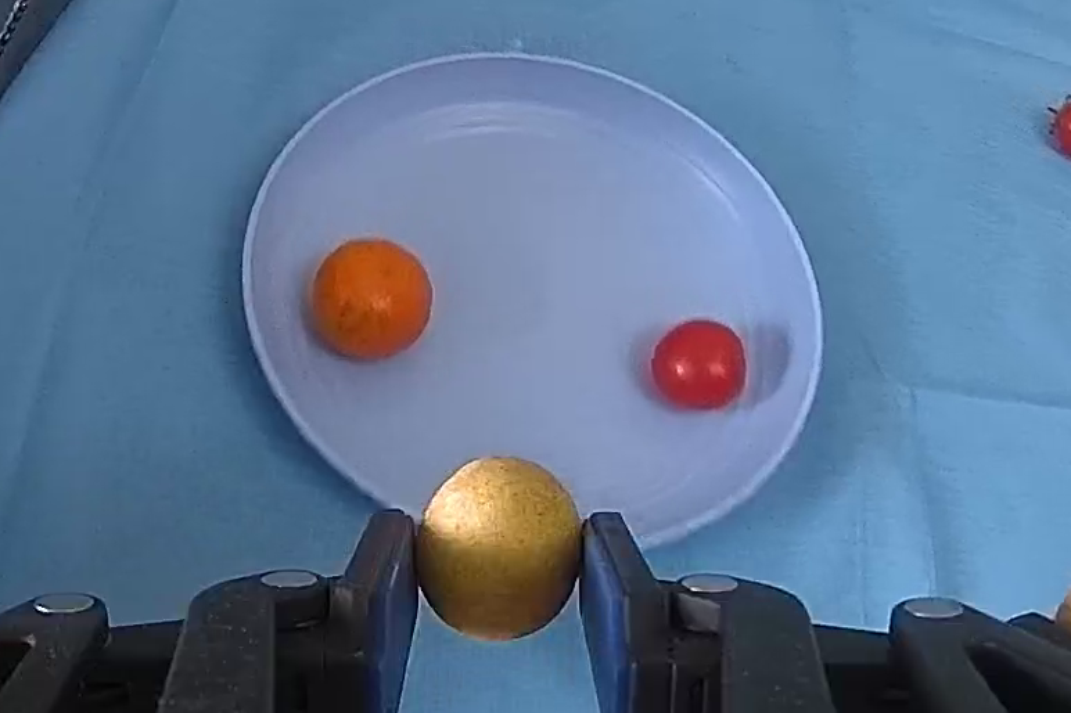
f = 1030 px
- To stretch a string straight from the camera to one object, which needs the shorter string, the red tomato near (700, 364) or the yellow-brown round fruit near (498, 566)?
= the yellow-brown round fruit
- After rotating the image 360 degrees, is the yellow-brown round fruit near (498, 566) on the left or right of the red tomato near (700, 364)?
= left
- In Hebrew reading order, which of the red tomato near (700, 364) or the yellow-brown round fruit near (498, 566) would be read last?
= the yellow-brown round fruit
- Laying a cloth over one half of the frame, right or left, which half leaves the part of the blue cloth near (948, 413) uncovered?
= left
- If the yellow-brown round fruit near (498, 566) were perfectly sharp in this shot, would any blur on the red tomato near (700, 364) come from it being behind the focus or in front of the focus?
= behind the focus
